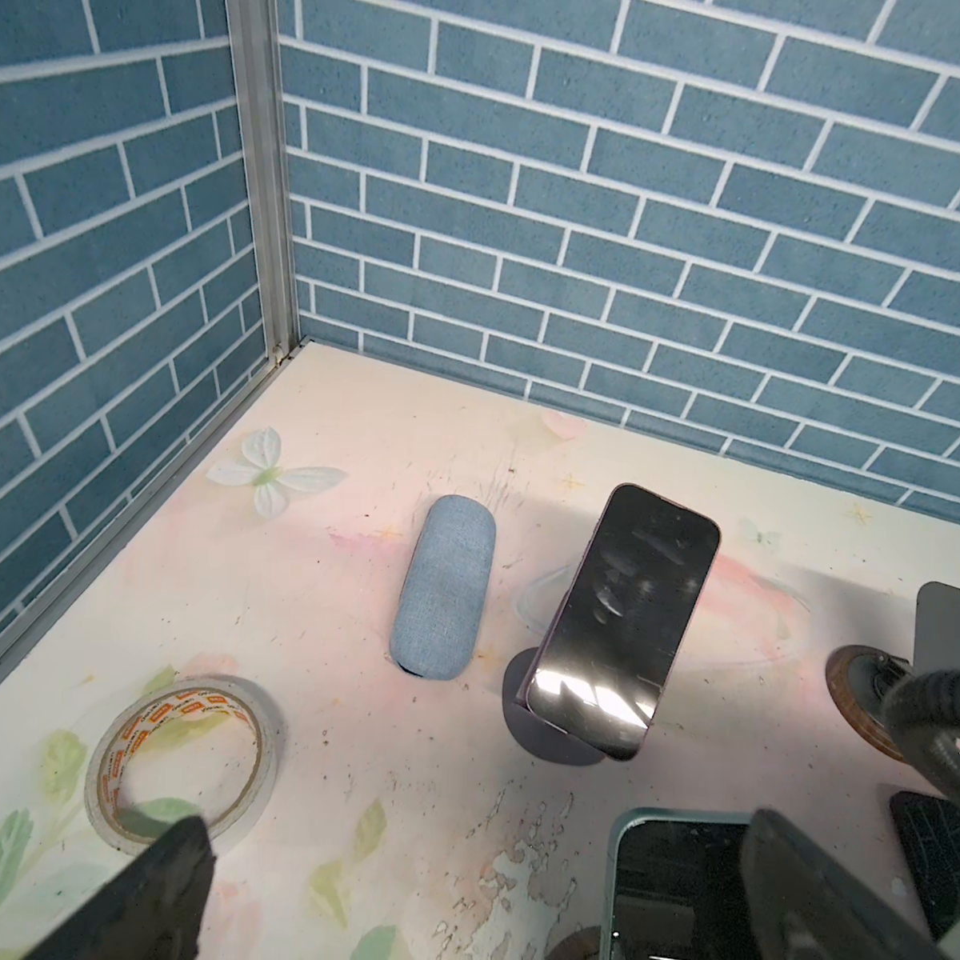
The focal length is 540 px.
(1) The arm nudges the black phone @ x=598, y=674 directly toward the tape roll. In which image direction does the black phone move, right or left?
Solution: left
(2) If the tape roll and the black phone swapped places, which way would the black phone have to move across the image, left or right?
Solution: left
